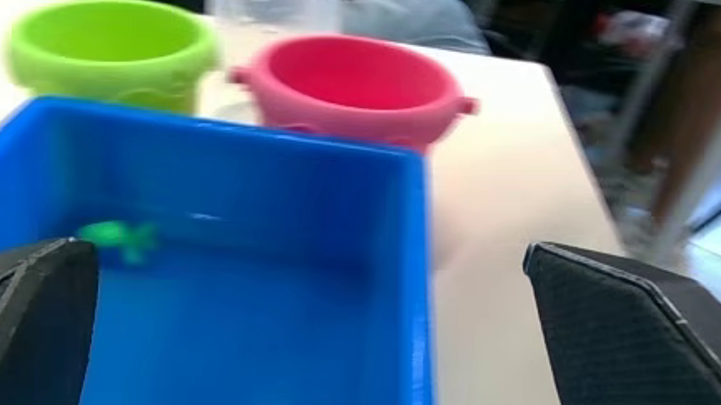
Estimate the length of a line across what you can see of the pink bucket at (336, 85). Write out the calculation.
Physical span ~ 13.6 cm
Endpoints: (234, 68), (476, 109)
Span in the image = sqrt((476 - 234)**2 + (109 - 68)**2) = 245 px
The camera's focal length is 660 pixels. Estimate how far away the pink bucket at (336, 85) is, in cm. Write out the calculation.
Depth = focal length * physical span / span in the image = 660 * 13.6 / 245 = 36.6 cm
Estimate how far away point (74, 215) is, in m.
0.345
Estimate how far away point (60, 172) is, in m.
0.333
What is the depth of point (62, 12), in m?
0.397
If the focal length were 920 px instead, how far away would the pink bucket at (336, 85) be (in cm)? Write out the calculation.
Depth = focal length * physical span / span in the image = 920 * 13.6 / 245 = 51.1 cm
